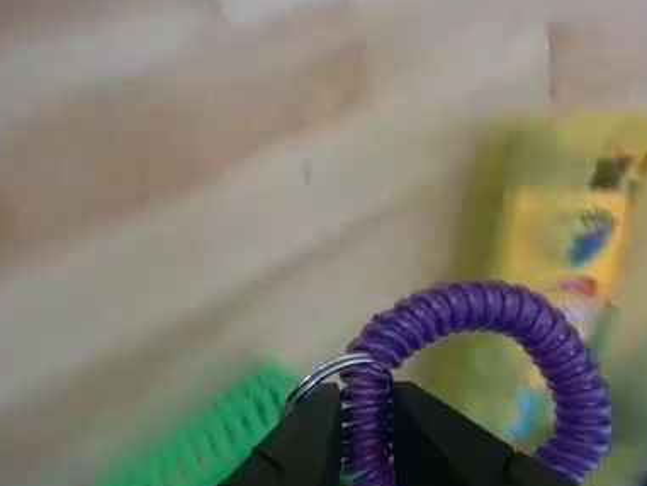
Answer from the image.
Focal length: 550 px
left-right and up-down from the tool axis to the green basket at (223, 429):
47 millimetres to the left, then 62 millimetres down
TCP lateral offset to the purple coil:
19 millimetres to the right
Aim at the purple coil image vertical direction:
up
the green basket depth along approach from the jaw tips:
87 millimetres
